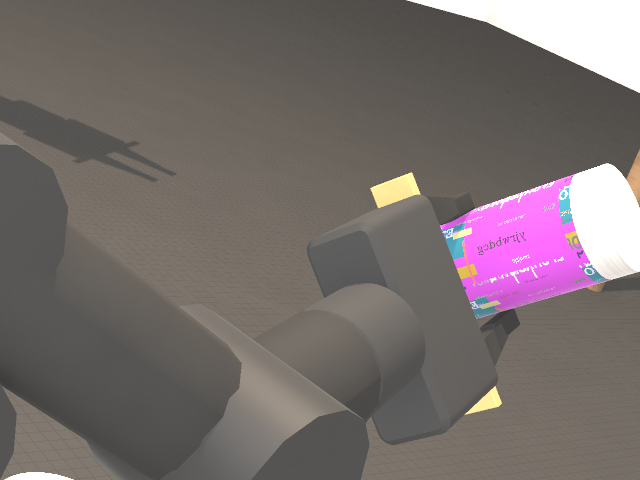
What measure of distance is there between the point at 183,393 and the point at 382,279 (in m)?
0.153

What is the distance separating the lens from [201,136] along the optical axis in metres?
1.502

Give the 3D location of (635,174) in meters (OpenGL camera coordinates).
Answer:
(0.377, 0.078, -1.427)

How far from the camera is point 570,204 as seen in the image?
22.67 inches

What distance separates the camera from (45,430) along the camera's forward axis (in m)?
0.728

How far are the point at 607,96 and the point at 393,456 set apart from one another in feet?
9.466

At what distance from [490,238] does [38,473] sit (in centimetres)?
26.5

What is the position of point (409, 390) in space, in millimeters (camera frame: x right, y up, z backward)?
(39, -65, -514)

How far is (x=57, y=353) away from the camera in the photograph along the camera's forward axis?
1.147 ft

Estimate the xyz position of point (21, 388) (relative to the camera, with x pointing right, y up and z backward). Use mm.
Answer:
(-90, -45, -359)

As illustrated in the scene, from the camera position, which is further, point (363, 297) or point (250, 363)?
point (363, 297)

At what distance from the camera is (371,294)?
49.5 cm

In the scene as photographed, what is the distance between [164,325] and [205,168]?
1011 millimetres

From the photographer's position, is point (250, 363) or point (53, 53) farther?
point (53, 53)

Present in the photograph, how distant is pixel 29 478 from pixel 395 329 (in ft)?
0.795

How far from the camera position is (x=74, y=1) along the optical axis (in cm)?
204.0

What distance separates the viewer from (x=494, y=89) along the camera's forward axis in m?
2.847

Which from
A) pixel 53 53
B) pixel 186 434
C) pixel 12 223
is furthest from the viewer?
pixel 53 53

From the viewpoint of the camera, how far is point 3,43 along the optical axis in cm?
159.2

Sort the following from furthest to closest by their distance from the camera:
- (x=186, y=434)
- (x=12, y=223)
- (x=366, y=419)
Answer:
(x=366, y=419)
(x=186, y=434)
(x=12, y=223)

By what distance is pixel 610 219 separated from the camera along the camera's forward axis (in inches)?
22.49

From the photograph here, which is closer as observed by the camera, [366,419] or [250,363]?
[250,363]

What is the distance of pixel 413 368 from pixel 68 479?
23.1 cm
